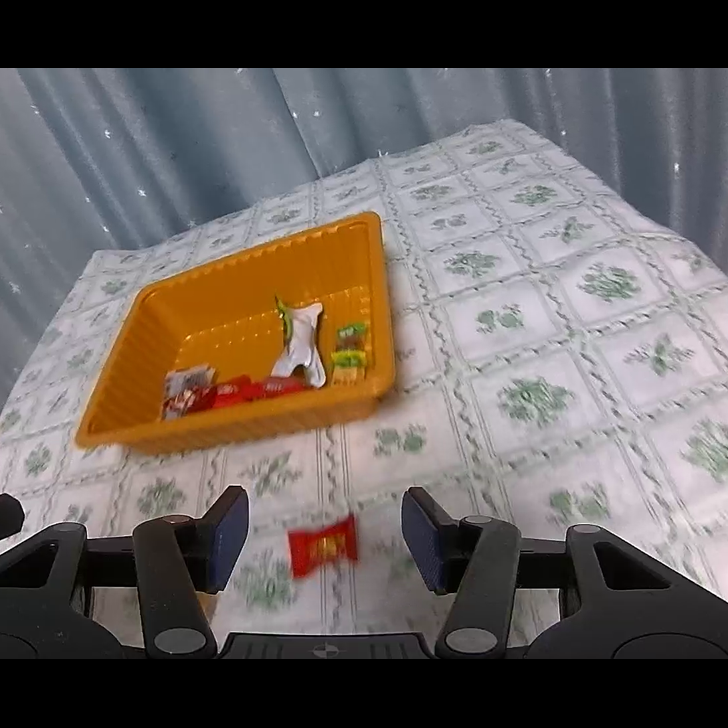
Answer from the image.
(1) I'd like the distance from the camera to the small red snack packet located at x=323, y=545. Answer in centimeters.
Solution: 29.2 centimetres
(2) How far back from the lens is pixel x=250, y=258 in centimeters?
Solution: 47.0 centimetres
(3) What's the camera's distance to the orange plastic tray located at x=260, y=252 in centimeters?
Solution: 46.8 centimetres
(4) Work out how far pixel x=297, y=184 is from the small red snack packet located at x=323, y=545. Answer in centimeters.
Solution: 62.9 centimetres
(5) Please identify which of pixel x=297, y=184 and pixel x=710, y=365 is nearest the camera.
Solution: Pixel x=710, y=365
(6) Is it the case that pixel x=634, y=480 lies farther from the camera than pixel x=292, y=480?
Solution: No
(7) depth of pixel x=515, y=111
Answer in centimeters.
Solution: 73.2 centimetres
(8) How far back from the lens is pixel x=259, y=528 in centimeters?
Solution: 33.0 centimetres
